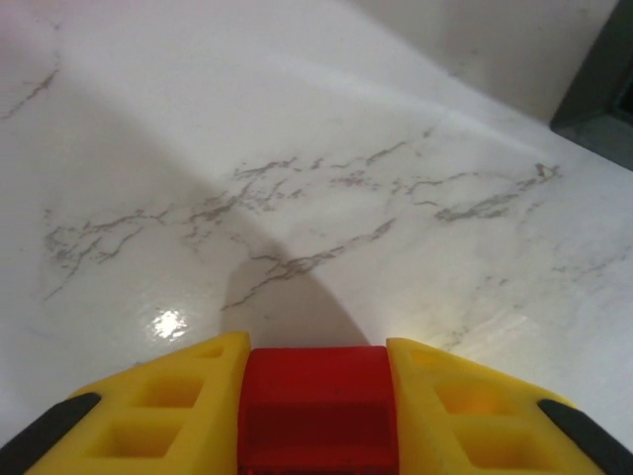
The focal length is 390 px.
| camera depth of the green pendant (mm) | Not visible |
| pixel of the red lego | (x=315, y=416) |
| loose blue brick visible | No |
